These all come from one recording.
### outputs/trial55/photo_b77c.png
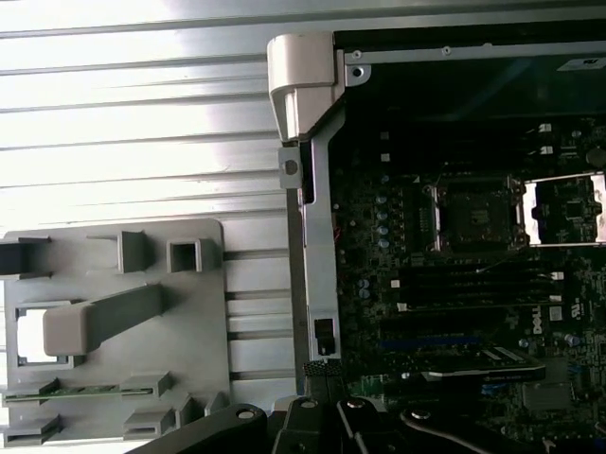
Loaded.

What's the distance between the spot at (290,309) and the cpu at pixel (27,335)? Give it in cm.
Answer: About 24.9 centimeters.
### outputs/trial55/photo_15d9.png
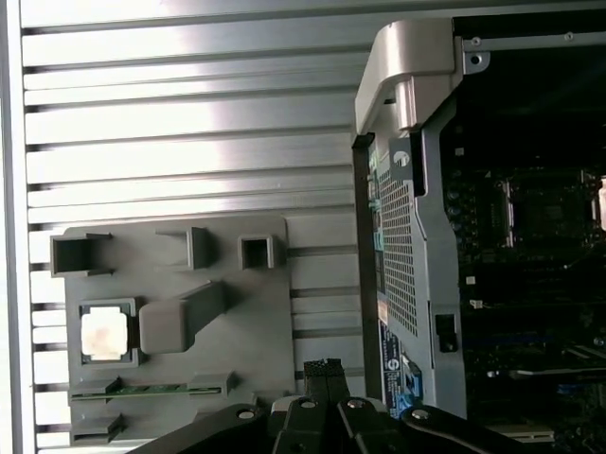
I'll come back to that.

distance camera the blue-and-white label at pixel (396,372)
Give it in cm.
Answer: About 34.6 centimeters.
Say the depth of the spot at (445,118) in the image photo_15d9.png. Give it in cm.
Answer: About 21.4 centimeters.
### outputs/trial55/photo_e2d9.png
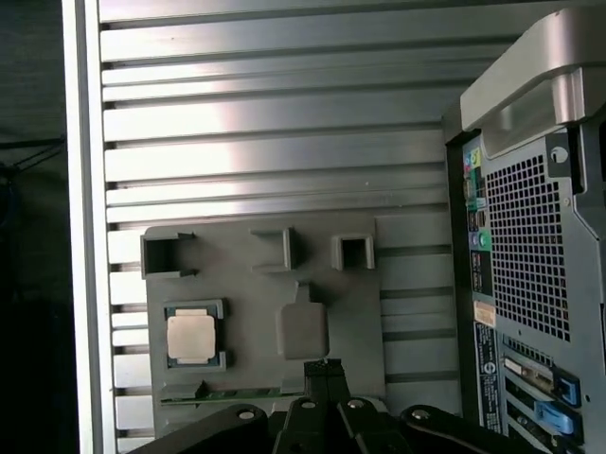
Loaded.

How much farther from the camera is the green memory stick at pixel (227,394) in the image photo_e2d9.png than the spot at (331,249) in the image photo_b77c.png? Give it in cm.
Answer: 13.5 centimeters.
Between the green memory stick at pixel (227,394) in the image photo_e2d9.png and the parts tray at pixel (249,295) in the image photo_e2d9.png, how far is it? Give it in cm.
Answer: About 9.1 centimeters.
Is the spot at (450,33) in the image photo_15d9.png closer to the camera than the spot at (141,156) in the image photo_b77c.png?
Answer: Yes.
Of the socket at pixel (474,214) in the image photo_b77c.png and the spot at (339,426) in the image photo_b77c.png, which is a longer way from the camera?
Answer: The socket at pixel (474,214) in the image photo_b77c.png.
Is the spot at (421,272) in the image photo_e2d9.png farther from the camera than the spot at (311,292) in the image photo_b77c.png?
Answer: Yes.
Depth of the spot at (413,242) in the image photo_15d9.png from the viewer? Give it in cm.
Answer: About 22.0 centimeters.
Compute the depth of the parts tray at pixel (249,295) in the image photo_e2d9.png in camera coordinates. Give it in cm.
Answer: About 35.2 centimeters.
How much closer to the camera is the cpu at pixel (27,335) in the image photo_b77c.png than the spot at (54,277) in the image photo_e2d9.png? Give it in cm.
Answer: 85.9 centimeters.
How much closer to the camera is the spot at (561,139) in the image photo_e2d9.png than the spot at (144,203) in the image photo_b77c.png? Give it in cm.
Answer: 17.5 centimeters.
